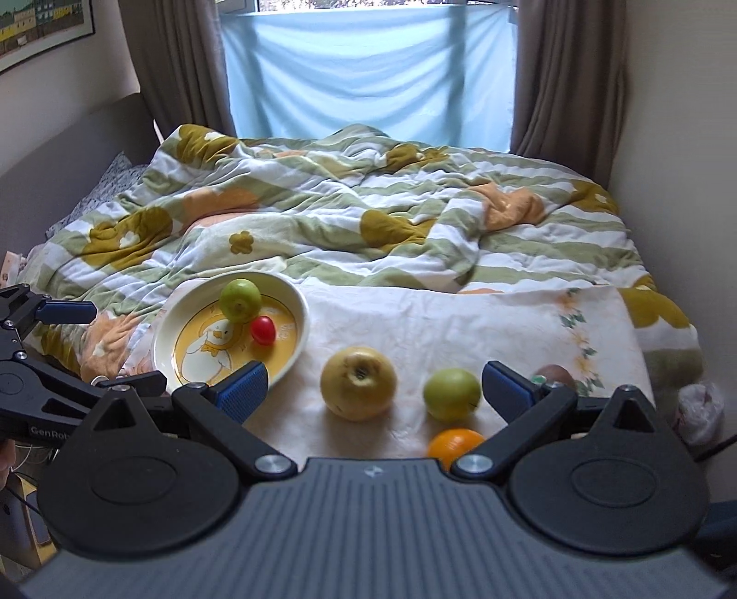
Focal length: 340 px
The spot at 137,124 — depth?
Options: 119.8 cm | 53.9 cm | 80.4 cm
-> 119.8 cm
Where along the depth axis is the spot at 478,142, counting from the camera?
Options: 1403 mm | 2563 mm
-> 1403 mm
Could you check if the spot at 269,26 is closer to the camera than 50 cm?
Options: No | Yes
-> No
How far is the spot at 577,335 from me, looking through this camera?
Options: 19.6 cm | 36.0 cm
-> 36.0 cm
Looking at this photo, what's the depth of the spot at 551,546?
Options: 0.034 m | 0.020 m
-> 0.034 m
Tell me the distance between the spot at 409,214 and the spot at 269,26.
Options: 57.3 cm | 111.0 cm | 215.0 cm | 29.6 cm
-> 111.0 cm
